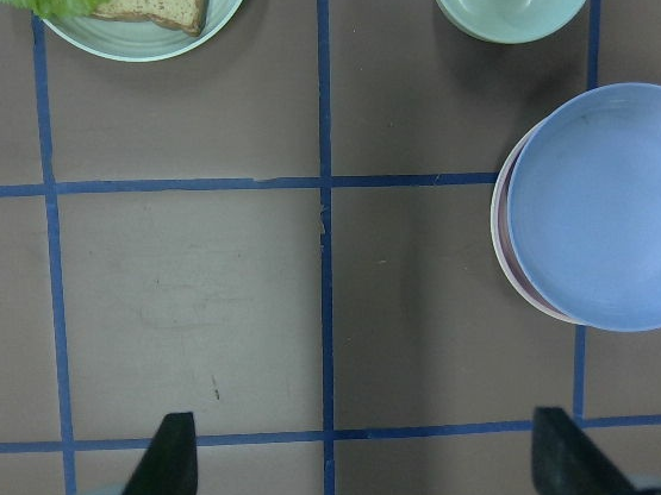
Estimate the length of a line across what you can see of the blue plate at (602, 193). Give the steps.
Physical size: about 20.7 cm
Opposite edges: (601, 88), (601, 327)
Size in the image = 327 - 88 = 239 px
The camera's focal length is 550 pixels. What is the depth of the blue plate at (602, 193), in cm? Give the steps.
Distance = focal length * physical size / size in the image = 550 * 20.7 / 239 = 47.6 cm
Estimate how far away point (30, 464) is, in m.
0.512
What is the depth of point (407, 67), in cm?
48.8
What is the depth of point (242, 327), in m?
0.507
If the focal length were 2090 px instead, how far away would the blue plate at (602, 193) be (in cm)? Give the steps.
Distance = focal length * physical size / size in the image = 2090 * 20.7 / 239 = 181.0 cm
